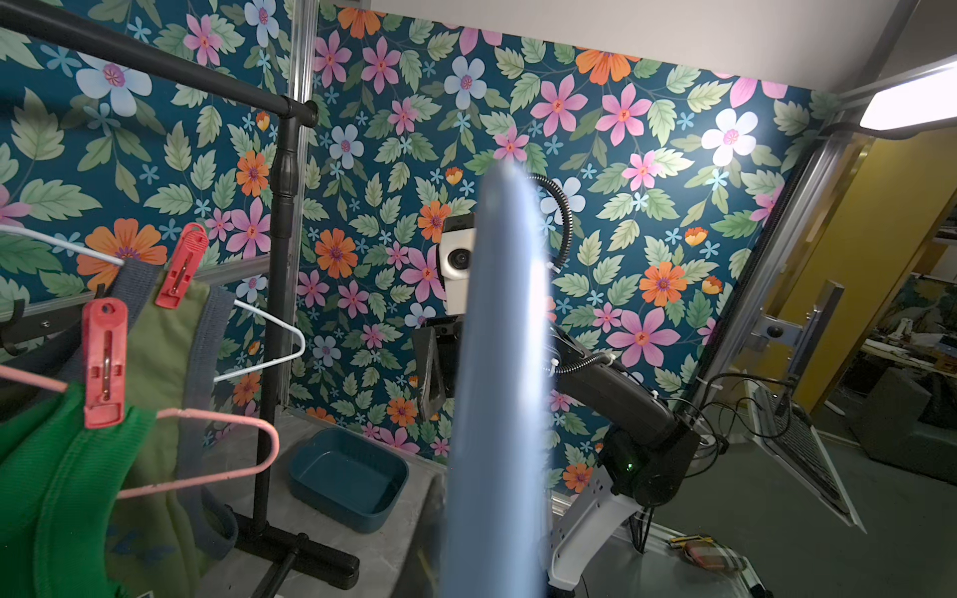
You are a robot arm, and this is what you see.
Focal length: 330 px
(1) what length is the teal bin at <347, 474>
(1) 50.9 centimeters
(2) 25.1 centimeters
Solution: 2
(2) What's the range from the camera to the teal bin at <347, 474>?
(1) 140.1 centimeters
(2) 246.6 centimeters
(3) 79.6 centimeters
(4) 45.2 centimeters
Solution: 3
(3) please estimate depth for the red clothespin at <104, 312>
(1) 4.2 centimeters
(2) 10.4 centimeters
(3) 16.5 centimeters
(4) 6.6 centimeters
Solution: 3
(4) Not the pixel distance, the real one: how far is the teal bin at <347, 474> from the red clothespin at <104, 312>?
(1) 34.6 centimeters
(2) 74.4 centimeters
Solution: 2
